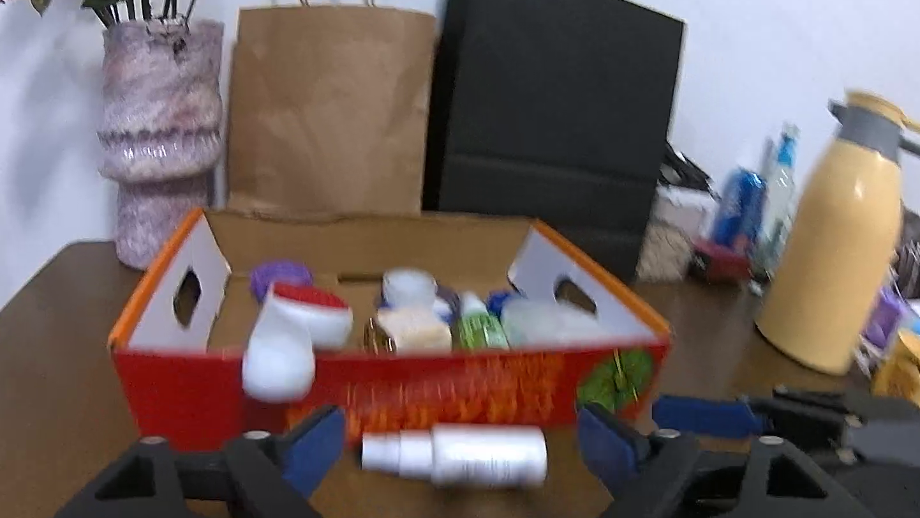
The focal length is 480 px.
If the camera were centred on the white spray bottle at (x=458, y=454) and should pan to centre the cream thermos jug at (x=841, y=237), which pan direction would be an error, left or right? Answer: Left
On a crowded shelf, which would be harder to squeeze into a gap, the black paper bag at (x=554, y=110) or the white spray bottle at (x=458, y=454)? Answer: The black paper bag
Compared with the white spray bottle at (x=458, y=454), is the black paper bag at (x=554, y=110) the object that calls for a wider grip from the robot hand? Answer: Yes
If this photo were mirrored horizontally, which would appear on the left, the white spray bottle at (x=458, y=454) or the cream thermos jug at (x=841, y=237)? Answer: The cream thermos jug
